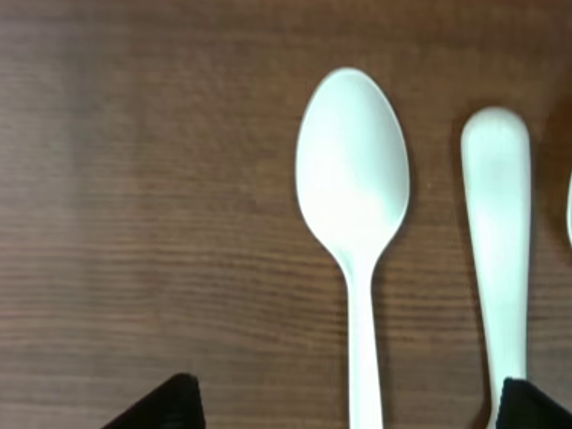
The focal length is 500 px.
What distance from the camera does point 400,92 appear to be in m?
0.160

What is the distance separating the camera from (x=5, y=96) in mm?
177

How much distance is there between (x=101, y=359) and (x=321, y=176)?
3.95 inches

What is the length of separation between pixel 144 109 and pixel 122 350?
0.274ft

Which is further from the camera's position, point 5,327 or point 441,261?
point 5,327

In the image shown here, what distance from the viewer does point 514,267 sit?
0.157 metres

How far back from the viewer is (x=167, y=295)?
0.177 meters

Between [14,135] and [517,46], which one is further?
[14,135]

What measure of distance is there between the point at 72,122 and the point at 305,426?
0.430ft

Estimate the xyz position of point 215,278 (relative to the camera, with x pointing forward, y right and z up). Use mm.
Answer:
(174, -23, -22)

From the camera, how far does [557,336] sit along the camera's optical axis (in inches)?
6.33

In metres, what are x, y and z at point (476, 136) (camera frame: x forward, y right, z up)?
(0.154, 0.062, 0.025)

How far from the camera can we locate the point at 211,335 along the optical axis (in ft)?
0.577

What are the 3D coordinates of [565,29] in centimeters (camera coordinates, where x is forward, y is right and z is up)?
(15.1, 9.1, 6.1)

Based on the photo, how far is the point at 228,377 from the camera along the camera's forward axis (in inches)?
6.96

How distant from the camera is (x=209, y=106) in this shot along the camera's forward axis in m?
0.169

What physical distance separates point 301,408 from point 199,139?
99 millimetres

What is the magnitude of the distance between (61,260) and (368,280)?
4.14 inches

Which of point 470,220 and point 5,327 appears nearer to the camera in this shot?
point 470,220

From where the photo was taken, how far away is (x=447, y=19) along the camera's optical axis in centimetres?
15.6

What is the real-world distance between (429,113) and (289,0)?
0.059 m
